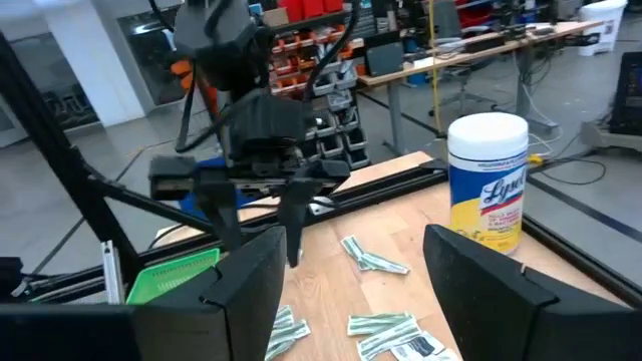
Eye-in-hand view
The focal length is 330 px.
The approach depth from the fingertips to the white bottle near (x=489, y=181) is about 32.9 cm.
To center on the white bottle near (x=489, y=181), the arm must translate right.
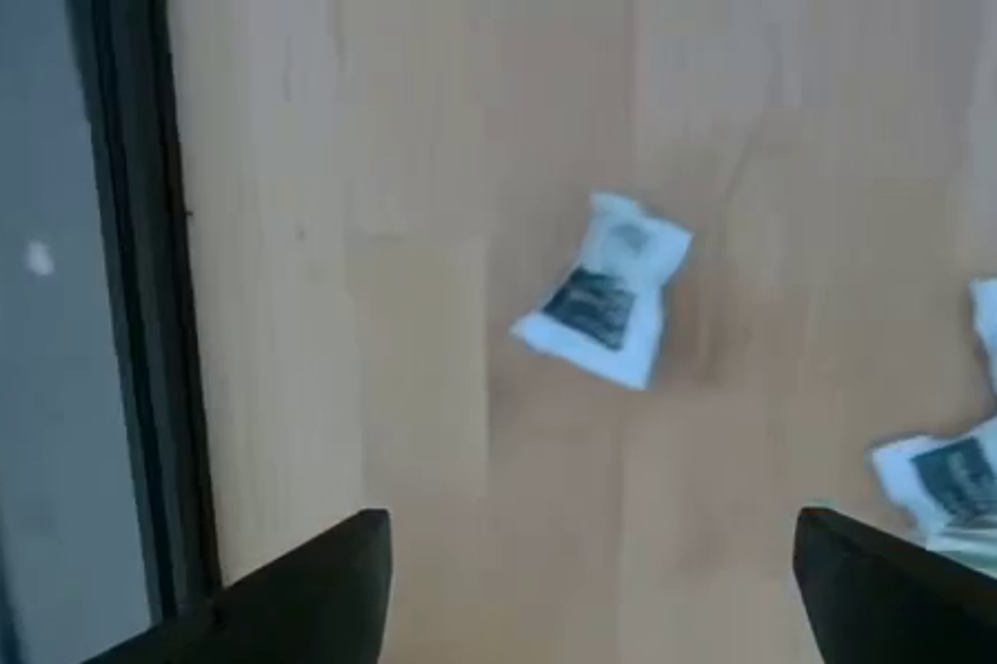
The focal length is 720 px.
The approach depth from the fingertips to the white-and-blue sachet near (x=605, y=294) is about 12.5 cm.
To center on the white-and-blue sachet near (x=605, y=294), the arm must translate right.
